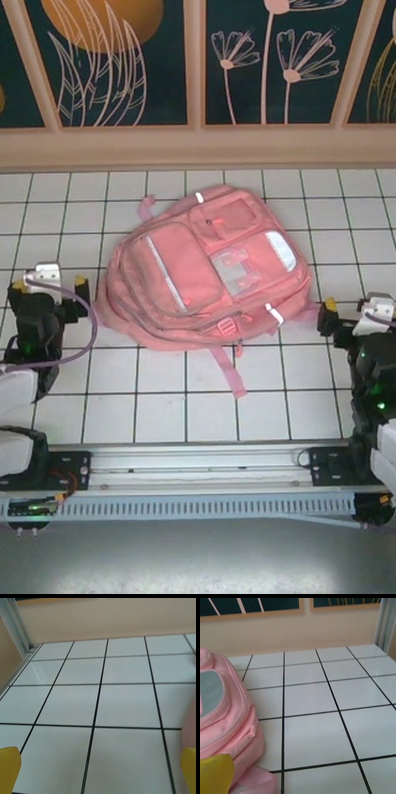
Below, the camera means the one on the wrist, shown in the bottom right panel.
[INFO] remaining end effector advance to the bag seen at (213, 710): 9.9 centimeters
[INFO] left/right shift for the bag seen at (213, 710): left: 11.5 centimeters
